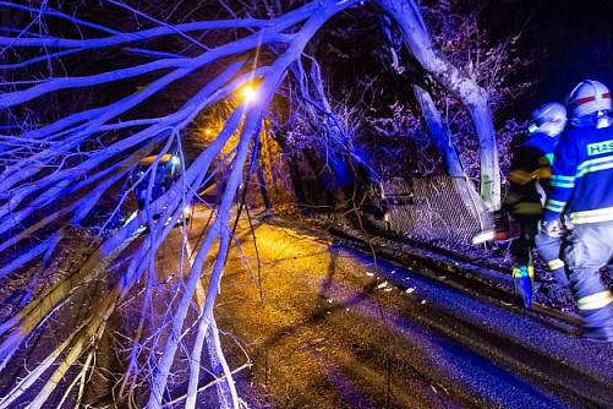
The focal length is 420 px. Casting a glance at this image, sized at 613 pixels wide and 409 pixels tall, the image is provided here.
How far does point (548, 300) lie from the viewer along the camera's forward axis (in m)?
4.81

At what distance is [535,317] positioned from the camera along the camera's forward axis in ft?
14.5

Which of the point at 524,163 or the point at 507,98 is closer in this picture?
the point at 524,163

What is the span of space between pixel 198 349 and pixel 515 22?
47.8 ft

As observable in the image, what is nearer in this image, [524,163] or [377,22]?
[524,163]

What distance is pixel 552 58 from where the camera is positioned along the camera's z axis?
14.0 meters

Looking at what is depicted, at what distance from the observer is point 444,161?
8.29 m

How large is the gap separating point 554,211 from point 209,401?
3.54 m

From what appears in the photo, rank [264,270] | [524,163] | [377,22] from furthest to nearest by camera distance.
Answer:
[377,22], [264,270], [524,163]

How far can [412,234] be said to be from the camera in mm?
8860

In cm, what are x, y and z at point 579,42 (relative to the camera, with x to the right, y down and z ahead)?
(827, -496, 1424)

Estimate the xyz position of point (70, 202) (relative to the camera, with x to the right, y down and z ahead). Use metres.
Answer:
(-1.46, -0.01, 2.40)

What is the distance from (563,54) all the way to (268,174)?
10.2 m

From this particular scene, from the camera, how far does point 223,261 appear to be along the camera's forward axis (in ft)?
6.87

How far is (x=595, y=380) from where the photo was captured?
3358mm

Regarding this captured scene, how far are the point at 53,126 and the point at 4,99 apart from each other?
29 cm

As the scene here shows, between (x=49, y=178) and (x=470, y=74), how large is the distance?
7.31 meters

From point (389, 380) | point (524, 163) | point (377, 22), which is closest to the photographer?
point (389, 380)

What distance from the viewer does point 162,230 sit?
2019 millimetres

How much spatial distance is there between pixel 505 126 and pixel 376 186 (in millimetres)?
2809

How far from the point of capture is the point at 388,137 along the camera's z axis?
10.7m

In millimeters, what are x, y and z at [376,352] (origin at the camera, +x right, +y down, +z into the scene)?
(669, 1472, 4185)

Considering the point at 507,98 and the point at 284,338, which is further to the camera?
the point at 507,98
